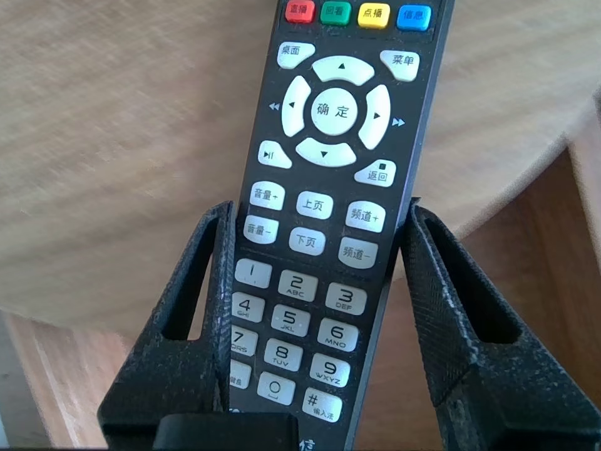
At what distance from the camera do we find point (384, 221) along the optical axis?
118mm

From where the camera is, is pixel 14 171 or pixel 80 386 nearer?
pixel 14 171

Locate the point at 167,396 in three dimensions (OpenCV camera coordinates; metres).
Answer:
(-0.024, 0.031, 0.070)

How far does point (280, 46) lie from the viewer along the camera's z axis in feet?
0.400

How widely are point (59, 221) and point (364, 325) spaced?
0.390ft

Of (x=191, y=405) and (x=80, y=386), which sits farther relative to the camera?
(x=80, y=386)

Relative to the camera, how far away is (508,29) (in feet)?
0.428

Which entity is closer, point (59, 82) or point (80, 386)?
point (59, 82)

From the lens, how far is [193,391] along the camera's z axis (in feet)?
0.235

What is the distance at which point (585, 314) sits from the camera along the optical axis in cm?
20.1

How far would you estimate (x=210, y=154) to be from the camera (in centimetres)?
14.3

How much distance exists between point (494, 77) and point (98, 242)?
150 millimetres

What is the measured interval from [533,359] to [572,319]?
0.548 feet

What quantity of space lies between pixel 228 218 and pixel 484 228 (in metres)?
0.168

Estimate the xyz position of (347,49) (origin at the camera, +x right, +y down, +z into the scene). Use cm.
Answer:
(1.3, -5.0, 11.7)

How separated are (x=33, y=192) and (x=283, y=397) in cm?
12.0

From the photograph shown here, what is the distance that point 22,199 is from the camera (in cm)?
14.9

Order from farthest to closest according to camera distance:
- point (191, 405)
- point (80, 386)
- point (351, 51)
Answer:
point (80, 386)
point (351, 51)
point (191, 405)

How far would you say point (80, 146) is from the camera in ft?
0.476

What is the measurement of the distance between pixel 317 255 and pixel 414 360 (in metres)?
0.167

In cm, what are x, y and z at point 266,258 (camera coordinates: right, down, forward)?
(-1.1, 1.0, 12.7)

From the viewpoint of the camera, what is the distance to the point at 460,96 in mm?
135

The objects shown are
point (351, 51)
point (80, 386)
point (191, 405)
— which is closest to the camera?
point (191, 405)
